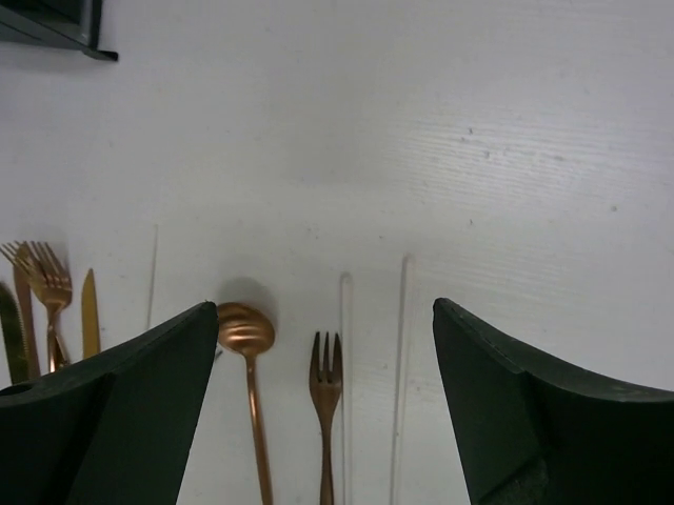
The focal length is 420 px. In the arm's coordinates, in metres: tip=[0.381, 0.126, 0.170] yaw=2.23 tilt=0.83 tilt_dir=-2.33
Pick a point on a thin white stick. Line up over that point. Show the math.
Thin white stick: pixel (408, 262)
Where the gripper would land: (367, 270)
Gap right in the image ≈ 0.028 m
Gap up in the image ≈ 0.005 m
Image right, in the arm's axes = (cos(yaw), sin(yaw)) = (cos(2.23), sin(2.23)) = (-0.612, 0.790)
Image up, in the arm's axes = (-sin(yaw), cos(yaw)) = (-0.790, -0.612)
Move = gap right × image right + gap up × image up = 0.028 × (-0.612, 0.790) + 0.005 × (-0.790, -0.612) = (-0.021, 0.019) m
Target = tip + move = (0.381, 0.126) + (-0.021, 0.019) = (0.360, 0.145) m
Distance to move = √((-0.021)² + 0.019²) = 0.028 m
Lined up before the move (within 0.02 m)? 0.028 ≥ 0.02, so no
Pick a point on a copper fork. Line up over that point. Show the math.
Copper fork: pixel (323, 379)
Where the gripper would land: (367, 270)
Gap right in the image ≈ -0.032 m
Gap up in the image ≈ -0.079 m
Image right, in the arm's axes = (cos(yaw), sin(yaw)) = (cos(2.23), sin(2.23)) = (-0.612, 0.790)
Image up, in the arm's axes = (-sin(yaw), cos(yaw)) = (-0.790, -0.612)
Move = gap right × image right + gap up × image up = -0.032 × (-0.612, 0.790) + (-0.079) × (-0.790, -0.612) = (0.082, 0.023) m
Target = tip + move = (0.381, 0.126) + (0.082, 0.023) = (0.463, 0.149) m
Distance to move = √(0.082² + 0.023²) = 0.085 m
Lined up before the move (within 0.02 m)? 0.085 ≥ 0.02, so no
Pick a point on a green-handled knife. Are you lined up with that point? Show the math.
Green-handled knife: pixel (11, 321)
Where the gripper would land: (367, 270)
Gap right in the image ≈ -0.304 m
Gap up in the image ≈ -0.045 m
Image right, in the arm's axes = (cos(yaw), sin(yaw)) = (cos(2.23), sin(2.23)) = (-0.612, 0.790)
Image up, in the arm's axes = (-sin(yaw), cos(yaw)) = (-0.790, -0.612)
Move = gap right × image right + gap up × image up = -0.304 × (-0.612, 0.790) + (-0.045) × (-0.790, -0.612) = (0.222, -0.213) m
Target = tip + move = (0.381, 0.126) + (0.222, -0.213) = (0.603, -0.087) m
Distance to move = √(0.222² + (-0.213)²) = 0.308 m
Lined up (within 0.02 m)? 0.308 ≥ 0.02, so no
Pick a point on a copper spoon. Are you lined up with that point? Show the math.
Copper spoon: pixel (246, 331)
Where the gripper would land: (367, 270)
Gap right in the image ≈ -0.084 m
Gap up in the image ≈ -0.043 m
Image right, in the arm's axes = (cos(yaw), sin(yaw)) = (cos(2.23), sin(2.23)) = (-0.612, 0.790)
Image up, in the arm's axes = (-sin(yaw), cos(yaw)) = (-0.790, -0.612)
Move = gap right × image right + gap up × image up = -0.084 × (-0.612, 0.790) + (-0.043) × (-0.790, -0.612) = (0.085, -0.040) m
Target = tip + move = (0.381, 0.126) + (0.085, -0.040) = (0.466, 0.086) m
Distance to move = √(0.085² + (-0.040)²) = 0.094 m
Lined up (within 0.02 m)? 0.094 ≥ 0.02, so no
